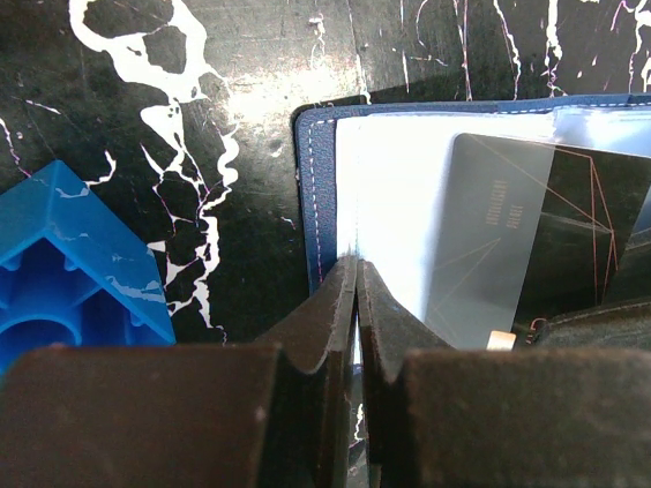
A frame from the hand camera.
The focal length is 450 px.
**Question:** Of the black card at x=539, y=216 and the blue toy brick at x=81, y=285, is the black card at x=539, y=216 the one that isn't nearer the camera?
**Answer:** yes

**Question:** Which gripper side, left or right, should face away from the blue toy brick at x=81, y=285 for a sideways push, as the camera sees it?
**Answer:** right

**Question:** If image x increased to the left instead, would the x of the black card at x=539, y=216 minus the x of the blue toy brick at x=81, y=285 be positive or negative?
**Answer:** negative

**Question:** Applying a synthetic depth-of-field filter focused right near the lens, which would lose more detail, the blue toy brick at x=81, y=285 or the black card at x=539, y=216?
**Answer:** the black card

